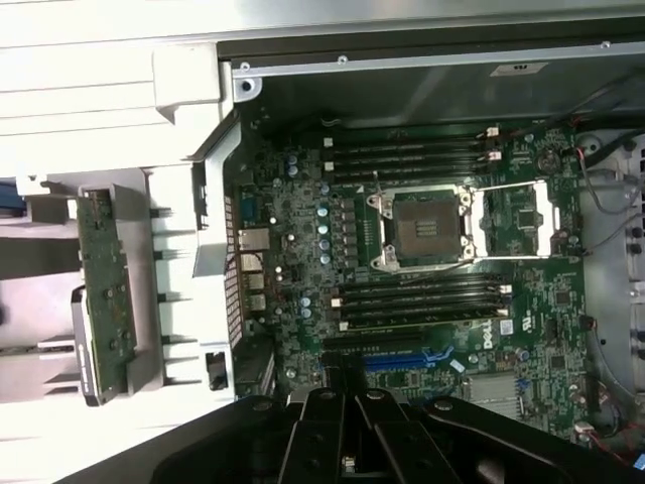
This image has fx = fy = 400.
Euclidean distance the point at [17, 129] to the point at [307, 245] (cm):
29
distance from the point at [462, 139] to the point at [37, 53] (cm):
40
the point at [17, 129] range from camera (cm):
36
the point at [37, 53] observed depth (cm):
36
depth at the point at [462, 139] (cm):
35
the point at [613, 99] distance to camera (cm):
30
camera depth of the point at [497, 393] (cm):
35
